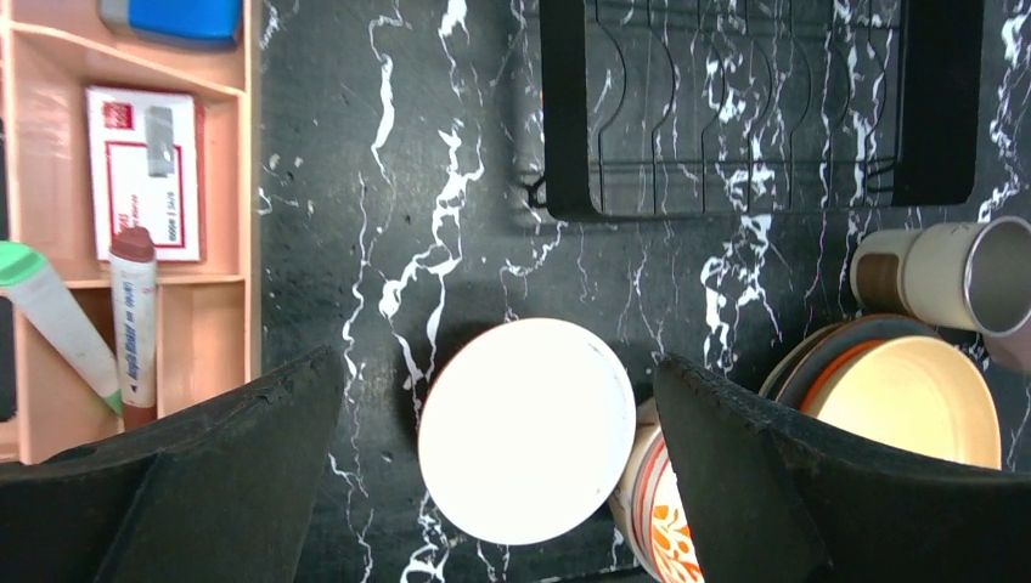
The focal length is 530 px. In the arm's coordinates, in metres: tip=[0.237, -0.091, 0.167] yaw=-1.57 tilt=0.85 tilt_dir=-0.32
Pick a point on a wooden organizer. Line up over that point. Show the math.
Wooden organizer: pixel (62, 55)
Spot straight below the gripper: (407, 305)
Error right in the picture ≈ -0.129 m
Error up in the picture ≈ 0.097 m
Picture right, in the arm's axes = (cos(yaw), sin(yaw)) = (cos(-1.57), sin(-1.57)) = (0.001, -1.000)
Picture up, in the arm's axes = (-sin(yaw), cos(yaw)) = (1.000, 0.001)
Move = error right × picture right + error up × picture up = -0.129 × (0.001, -1.000) + 0.097 × (1.000, 0.001) = (0.097, 0.129) m
Target = tip + move = (0.237, -0.091) + (0.097, 0.129) = (0.334, 0.038) m
Length of the move = √(0.097² + 0.129²) = 0.161 m
Lined up before moving (within 0.02 m)? 0.161 ≥ 0.02, so no
